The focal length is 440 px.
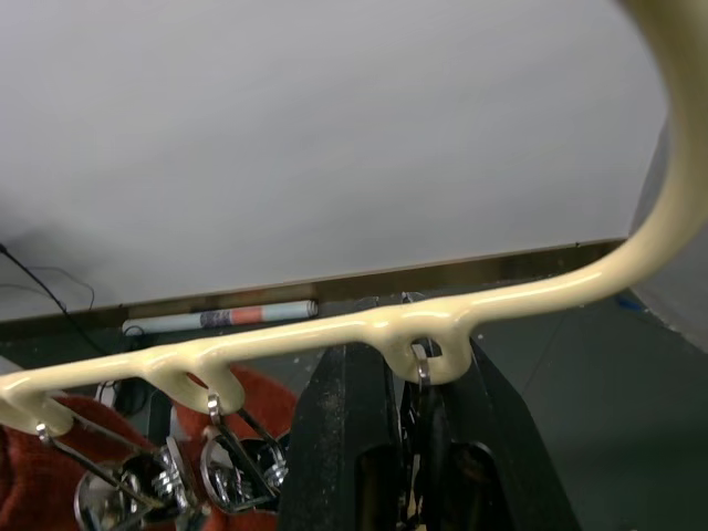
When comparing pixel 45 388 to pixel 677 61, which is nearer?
pixel 677 61

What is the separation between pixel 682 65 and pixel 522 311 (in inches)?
1.50

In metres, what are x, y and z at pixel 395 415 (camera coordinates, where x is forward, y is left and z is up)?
(0.067, -0.006, -0.024)

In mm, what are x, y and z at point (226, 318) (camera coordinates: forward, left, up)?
(1158, 345, -150)

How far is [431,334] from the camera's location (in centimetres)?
6.6

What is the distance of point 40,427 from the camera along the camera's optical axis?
9.0cm

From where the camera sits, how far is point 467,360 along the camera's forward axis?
0.229 feet

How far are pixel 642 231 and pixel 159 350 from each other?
0.082 metres

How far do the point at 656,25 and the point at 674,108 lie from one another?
0.037 feet

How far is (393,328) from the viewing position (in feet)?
0.220

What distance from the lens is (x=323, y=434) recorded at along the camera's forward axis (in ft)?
0.211

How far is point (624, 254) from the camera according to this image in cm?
6.6

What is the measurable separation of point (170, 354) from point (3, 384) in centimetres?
3.8

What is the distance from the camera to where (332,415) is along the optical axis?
67 millimetres

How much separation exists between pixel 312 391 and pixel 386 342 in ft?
0.050

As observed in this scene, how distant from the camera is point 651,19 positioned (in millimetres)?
55

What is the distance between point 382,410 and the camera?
6.6 cm

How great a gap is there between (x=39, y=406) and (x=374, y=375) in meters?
0.069

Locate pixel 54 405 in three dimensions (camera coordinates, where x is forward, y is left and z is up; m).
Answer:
(0.090, 0.063, -0.030)
